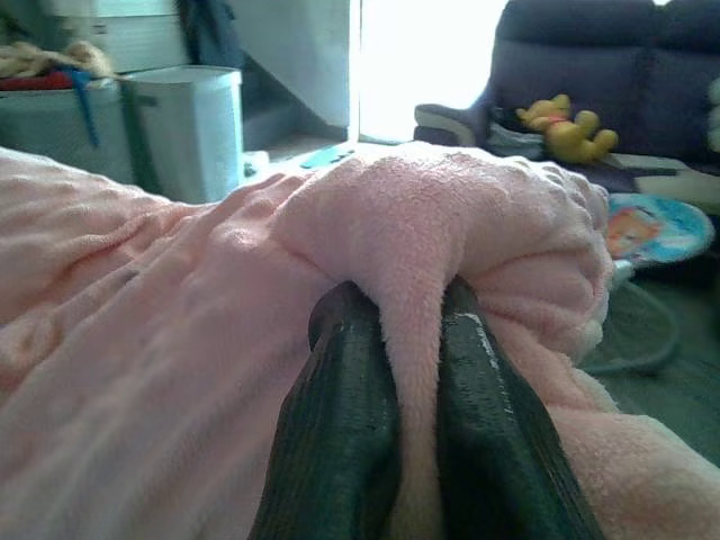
farther from viewpoint the spot at pixel (252, 343) vs the spot at pixel (396, 330) ... the spot at pixel (252, 343)
the spot at pixel (529, 250) z distance from camera ... 10.9 centimetres
distance the spot at pixel (529, 250) to the spot at pixel (84, 307) ... 14.4 centimetres
camera-to-spot at pixel (84, 307) distance ... 15.6 centimetres
